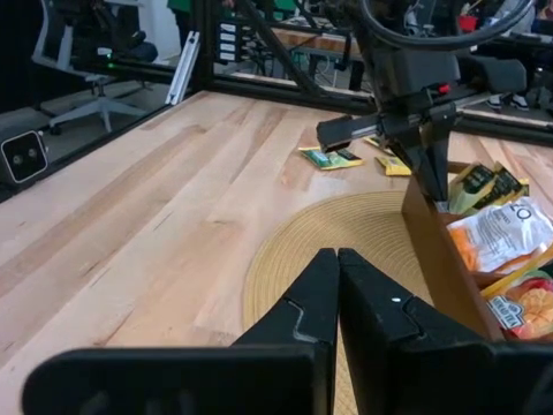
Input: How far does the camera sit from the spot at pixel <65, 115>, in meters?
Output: ~2.656 m
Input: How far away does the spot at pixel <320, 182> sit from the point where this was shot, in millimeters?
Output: ~454 mm
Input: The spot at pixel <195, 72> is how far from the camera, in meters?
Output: ~0.738 m
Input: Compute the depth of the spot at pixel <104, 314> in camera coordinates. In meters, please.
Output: ~0.271 m
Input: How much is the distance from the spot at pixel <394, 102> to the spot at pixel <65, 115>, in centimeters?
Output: ~284.7 cm
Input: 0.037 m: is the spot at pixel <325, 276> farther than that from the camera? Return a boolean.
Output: True
